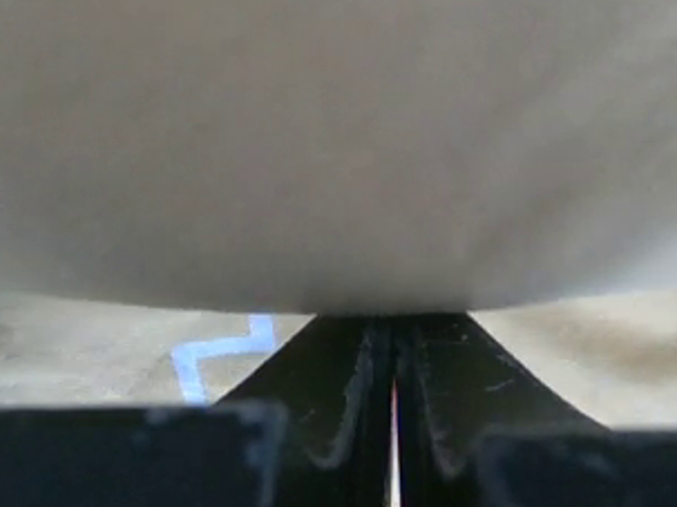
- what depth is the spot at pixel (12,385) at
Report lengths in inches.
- 5.0 in.
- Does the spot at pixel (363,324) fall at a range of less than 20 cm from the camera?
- Yes.
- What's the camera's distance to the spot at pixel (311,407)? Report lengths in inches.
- 3.2 in.
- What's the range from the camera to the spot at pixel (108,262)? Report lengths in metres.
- 0.113 m.
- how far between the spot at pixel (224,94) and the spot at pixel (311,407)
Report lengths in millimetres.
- 39 mm.
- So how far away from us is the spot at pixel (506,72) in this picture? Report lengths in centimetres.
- 10.6 cm.
